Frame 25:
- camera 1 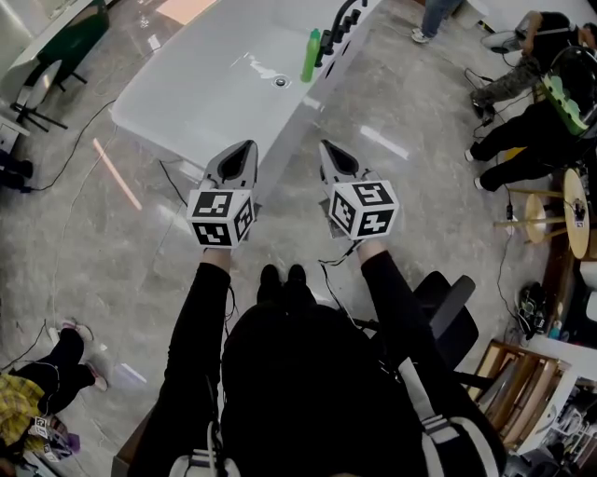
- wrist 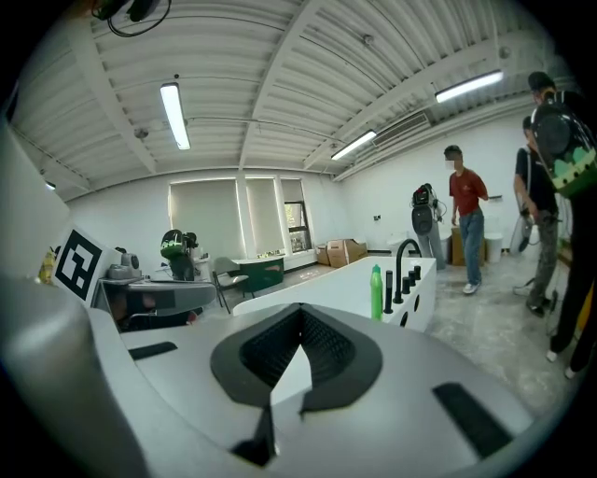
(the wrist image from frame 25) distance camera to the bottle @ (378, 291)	1.4 ft.
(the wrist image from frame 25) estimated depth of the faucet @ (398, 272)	1.8 ft.
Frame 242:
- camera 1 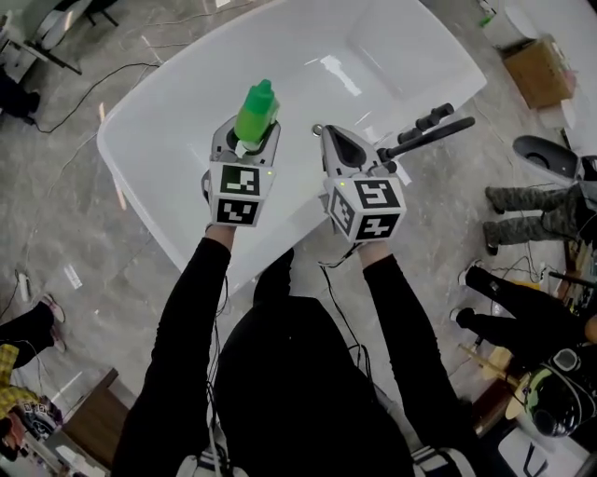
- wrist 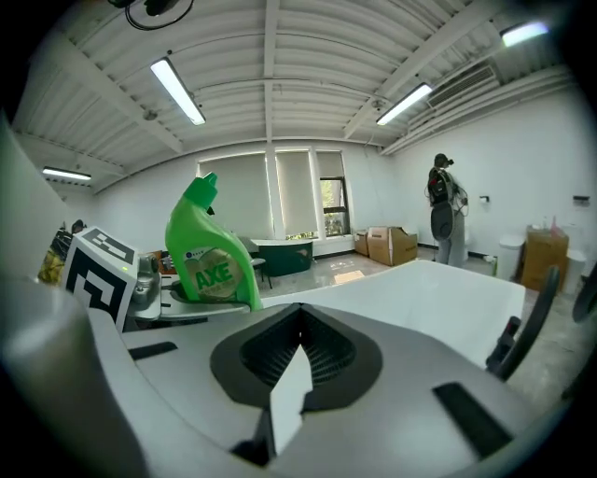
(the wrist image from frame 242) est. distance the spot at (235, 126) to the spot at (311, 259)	9.4 ft.
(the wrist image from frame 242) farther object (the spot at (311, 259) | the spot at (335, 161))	The spot at (335, 161).
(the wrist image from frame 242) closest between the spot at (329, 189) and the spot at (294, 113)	The spot at (294, 113).
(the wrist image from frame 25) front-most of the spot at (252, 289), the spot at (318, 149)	The spot at (252, 289).
